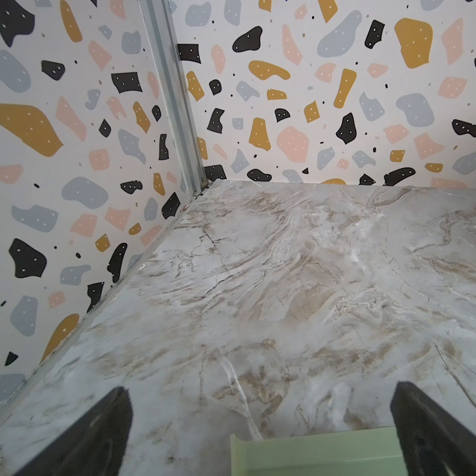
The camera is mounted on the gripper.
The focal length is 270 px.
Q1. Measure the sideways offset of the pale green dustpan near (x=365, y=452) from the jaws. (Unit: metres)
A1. 0.069 metres right

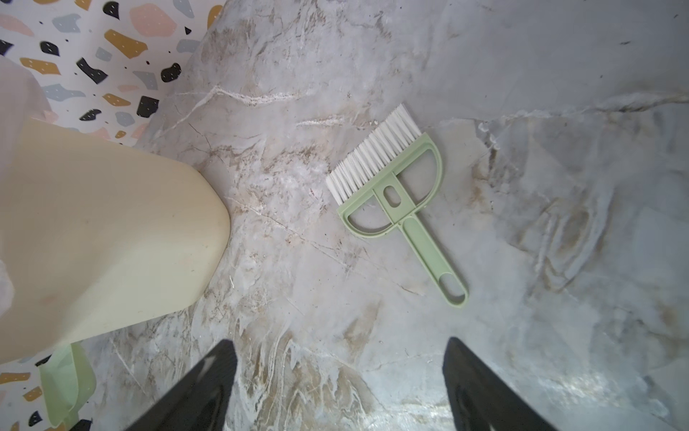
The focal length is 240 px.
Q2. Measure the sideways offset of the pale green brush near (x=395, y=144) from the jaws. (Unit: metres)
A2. 0.057 metres right

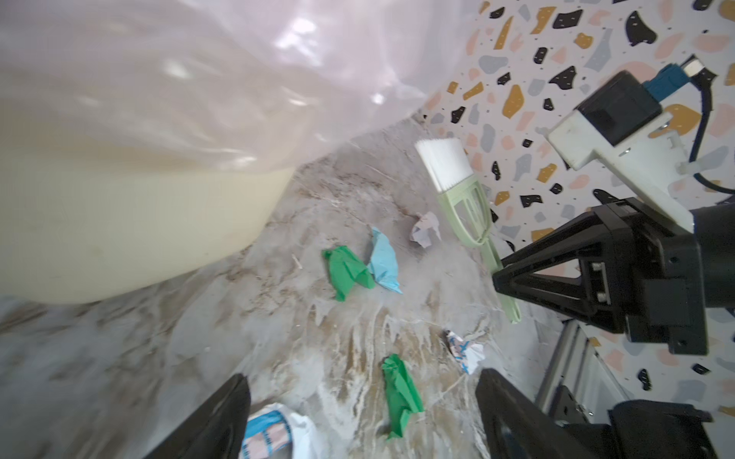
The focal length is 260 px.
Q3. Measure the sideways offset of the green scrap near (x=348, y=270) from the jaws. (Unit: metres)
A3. 0.013 metres left

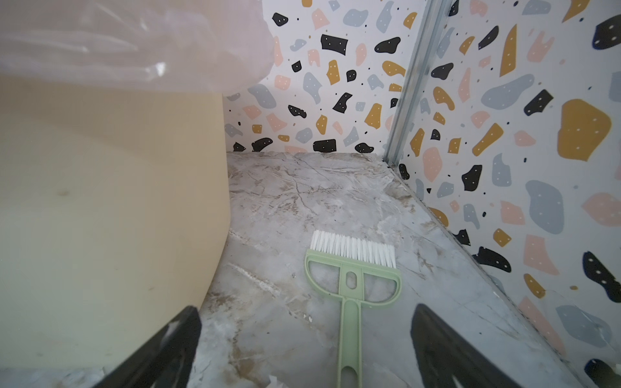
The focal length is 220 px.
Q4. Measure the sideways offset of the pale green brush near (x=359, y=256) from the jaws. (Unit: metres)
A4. 0.068 metres right

